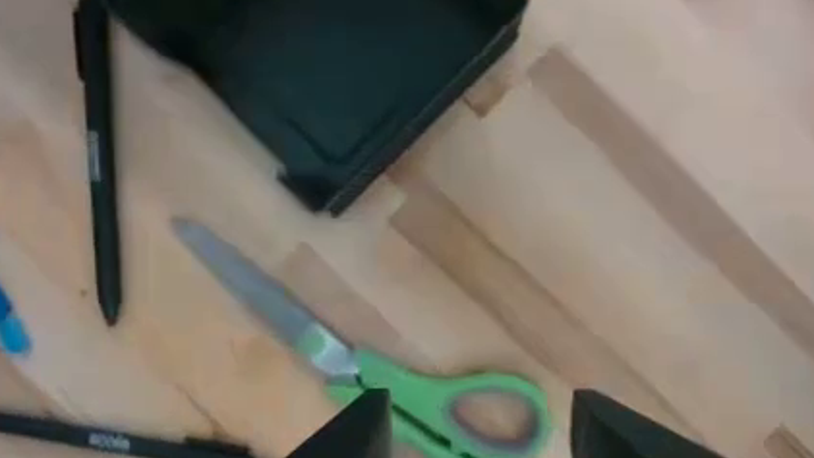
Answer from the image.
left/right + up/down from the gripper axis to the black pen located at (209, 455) Move the gripper 11.2 centimeters left and 10.2 centimeters down.
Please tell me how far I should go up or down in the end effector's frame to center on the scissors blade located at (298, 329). Shift 4.7 centimeters down.
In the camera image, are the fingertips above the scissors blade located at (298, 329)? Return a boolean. False.
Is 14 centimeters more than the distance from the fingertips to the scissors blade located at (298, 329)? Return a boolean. False
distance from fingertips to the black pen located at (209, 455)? 20.9 centimeters, roughly.
